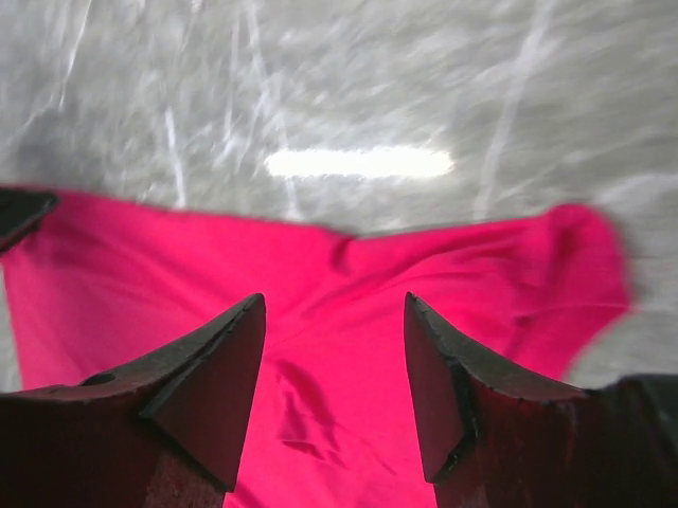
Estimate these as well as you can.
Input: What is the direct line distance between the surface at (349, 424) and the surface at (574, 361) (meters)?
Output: 0.165 meters or so.
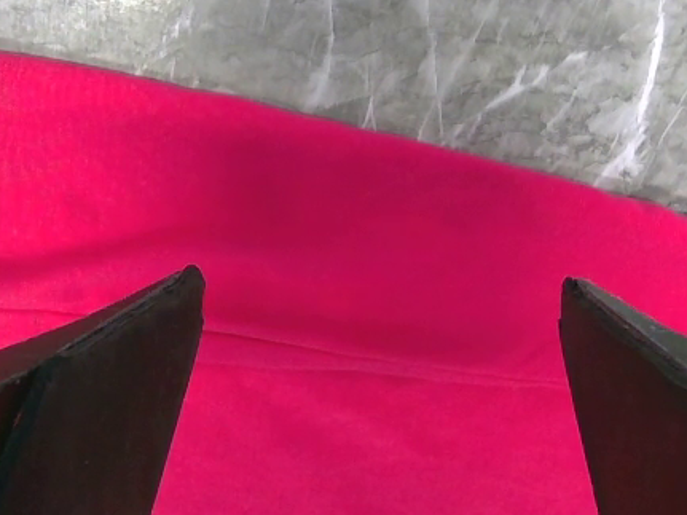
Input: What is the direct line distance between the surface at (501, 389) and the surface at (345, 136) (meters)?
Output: 0.126 meters or so.
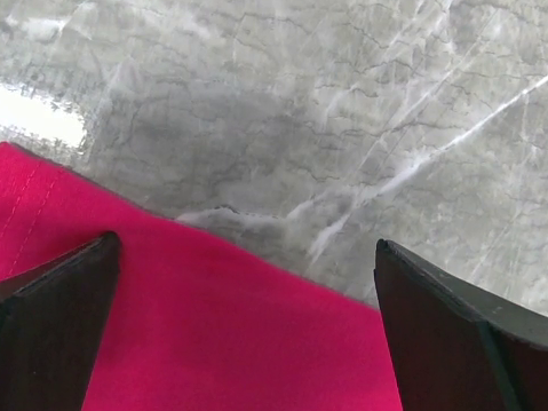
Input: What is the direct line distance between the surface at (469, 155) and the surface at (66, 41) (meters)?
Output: 0.162 meters or so.
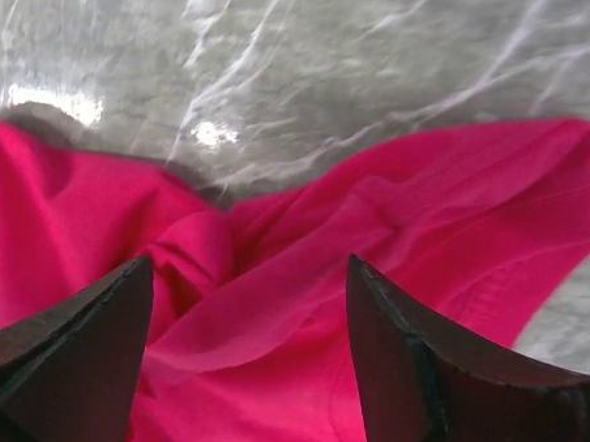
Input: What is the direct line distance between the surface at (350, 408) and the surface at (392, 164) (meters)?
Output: 0.123 meters or so.
